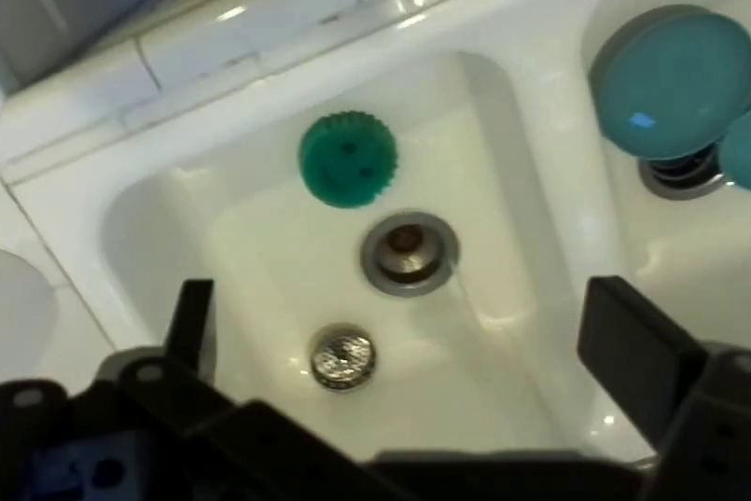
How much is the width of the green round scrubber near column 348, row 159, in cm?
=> 10.1 cm
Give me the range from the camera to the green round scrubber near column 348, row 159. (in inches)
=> 27.5 in
